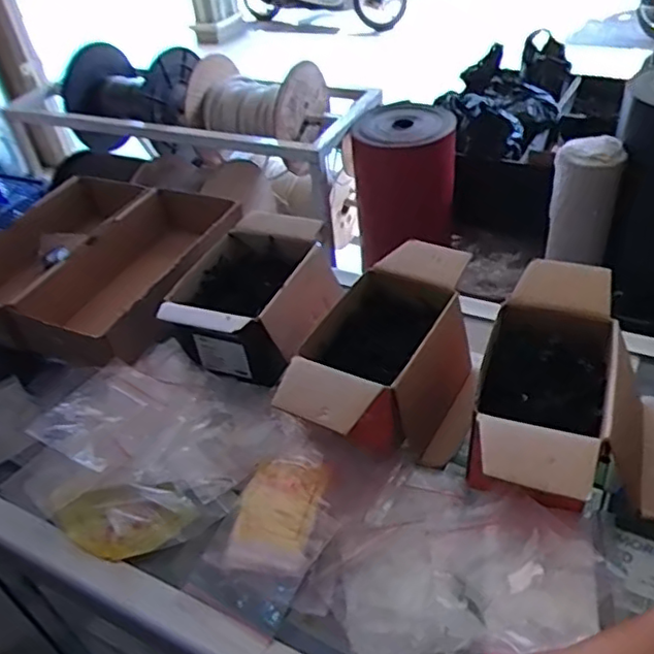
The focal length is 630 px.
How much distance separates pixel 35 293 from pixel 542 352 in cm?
49.7

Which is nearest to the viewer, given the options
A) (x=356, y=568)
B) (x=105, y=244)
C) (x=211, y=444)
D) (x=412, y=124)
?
(x=356, y=568)

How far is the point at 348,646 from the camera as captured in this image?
1.267 feet

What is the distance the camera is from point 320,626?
39.2 centimetres

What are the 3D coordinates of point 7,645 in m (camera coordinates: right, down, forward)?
(-0.770, 0.767, 1.531)

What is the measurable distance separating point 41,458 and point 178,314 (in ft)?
0.533

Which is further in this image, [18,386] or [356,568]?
[18,386]

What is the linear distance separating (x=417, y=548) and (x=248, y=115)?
1.451m

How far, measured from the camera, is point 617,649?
313 millimetres

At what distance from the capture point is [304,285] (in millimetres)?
567

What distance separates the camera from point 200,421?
52.2cm

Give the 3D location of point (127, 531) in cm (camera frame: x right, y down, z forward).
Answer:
(-14.5, 14.9, 46.3)

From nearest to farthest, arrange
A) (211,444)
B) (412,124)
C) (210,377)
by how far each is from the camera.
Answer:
1. (211,444)
2. (210,377)
3. (412,124)

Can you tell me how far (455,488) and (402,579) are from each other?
80 millimetres

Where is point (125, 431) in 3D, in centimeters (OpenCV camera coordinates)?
(-16.3, 8.5, 51.5)

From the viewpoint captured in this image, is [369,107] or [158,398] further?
[369,107]

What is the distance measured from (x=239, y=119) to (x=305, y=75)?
231 millimetres

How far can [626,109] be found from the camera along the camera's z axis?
46.71 inches

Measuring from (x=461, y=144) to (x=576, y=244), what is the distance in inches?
19.41

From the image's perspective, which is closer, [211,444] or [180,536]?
[180,536]

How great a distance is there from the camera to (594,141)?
3.998 ft

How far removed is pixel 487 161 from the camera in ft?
5.485

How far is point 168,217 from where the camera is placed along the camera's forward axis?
2.451ft
